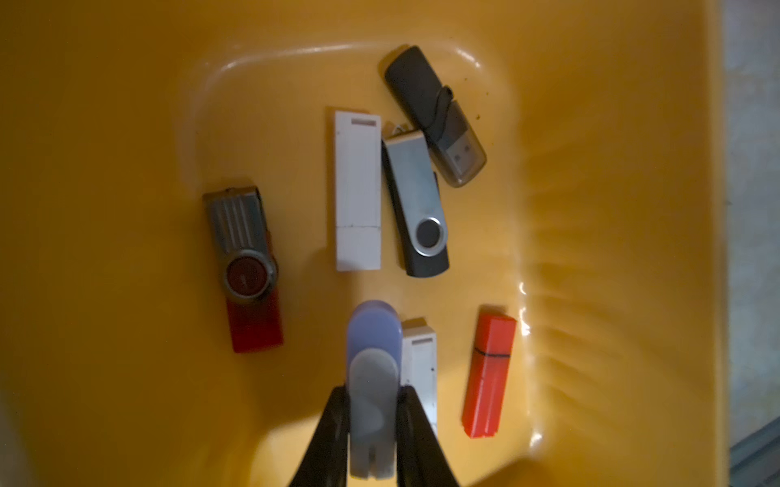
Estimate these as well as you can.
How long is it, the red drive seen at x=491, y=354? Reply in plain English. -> Best guess, 55 mm.
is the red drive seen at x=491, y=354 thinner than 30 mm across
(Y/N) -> Y
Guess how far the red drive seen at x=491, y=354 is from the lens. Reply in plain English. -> Roughly 127 mm.
